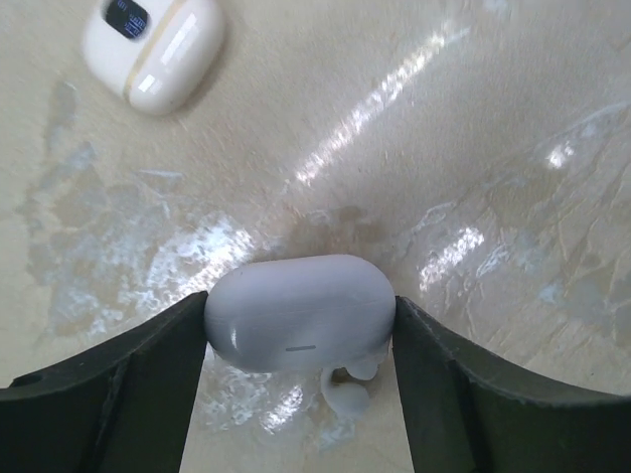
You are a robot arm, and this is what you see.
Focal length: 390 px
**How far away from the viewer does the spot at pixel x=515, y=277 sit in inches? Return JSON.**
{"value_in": 6.4}

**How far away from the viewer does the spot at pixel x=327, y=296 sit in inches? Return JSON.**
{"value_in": 5.0}

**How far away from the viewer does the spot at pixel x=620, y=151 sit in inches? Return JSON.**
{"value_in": 6.0}

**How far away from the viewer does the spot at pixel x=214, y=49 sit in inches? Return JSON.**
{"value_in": 6.1}

